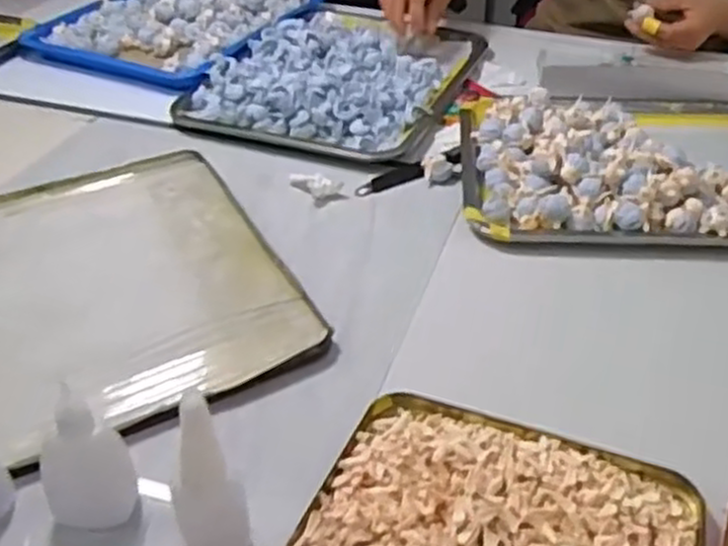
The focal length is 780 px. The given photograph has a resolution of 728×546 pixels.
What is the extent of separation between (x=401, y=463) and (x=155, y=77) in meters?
0.56

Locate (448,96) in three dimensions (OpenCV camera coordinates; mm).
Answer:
(94, -192, 826)

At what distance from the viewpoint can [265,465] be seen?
0.47 m

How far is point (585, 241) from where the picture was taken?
2.082 feet

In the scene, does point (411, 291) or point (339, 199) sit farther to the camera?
point (339, 199)

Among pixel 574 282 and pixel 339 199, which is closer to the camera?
pixel 574 282

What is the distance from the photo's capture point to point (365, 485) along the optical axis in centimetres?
44.0

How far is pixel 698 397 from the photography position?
22.66 inches

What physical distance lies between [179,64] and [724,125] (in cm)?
58.8

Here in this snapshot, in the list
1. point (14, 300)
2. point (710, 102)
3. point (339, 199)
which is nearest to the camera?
point (14, 300)

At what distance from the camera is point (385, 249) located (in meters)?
0.64

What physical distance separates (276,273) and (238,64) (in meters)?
0.34

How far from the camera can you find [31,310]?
56.7cm

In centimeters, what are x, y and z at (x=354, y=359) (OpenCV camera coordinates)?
(-0.5, 5.8, 54.2)

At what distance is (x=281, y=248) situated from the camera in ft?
2.08

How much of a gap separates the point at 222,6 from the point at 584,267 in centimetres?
58.0

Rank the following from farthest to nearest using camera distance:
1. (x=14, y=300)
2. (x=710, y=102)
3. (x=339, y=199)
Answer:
(x=710, y=102), (x=339, y=199), (x=14, y=300)

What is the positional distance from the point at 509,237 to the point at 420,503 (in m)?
0.27

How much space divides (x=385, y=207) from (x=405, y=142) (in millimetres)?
98

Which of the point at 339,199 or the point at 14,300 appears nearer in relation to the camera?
the point at 14,300

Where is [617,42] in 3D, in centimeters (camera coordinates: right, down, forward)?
(32.4, -29.3, 94.6)

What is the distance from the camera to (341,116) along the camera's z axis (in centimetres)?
76.5

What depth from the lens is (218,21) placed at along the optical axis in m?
0.94
